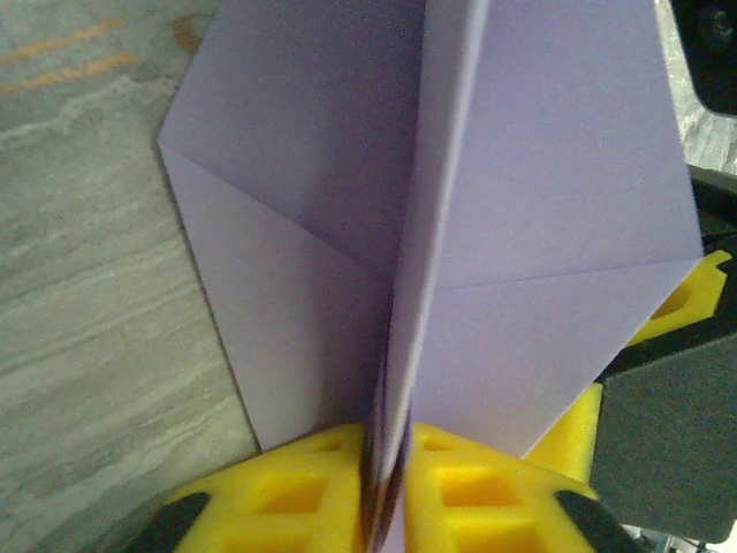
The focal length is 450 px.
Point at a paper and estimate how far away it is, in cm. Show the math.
Location: (523, 210)
Opposite edges: (205, 288), (688, 187)
Span in pixels = sqrt((688 - 205)^2 + (288 - 187)^2) = 493 px
Physical span: about 7.3 cm
Depth = focal length * physical span / span in pixels = 450 * 7.3 / 493 = 6.7 cm
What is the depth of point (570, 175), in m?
0.066
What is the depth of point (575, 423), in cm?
8.5
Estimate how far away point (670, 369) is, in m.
0.078
